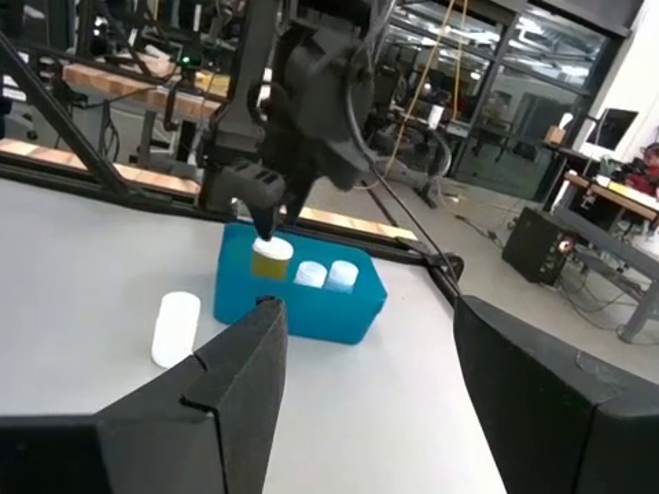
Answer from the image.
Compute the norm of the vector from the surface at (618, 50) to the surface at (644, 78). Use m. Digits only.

0.460

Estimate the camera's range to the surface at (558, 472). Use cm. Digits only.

6.7

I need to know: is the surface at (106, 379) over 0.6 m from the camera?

nope

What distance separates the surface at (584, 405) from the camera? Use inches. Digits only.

2.4

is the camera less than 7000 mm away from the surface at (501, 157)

yep

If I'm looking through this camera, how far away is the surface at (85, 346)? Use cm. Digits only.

40.2

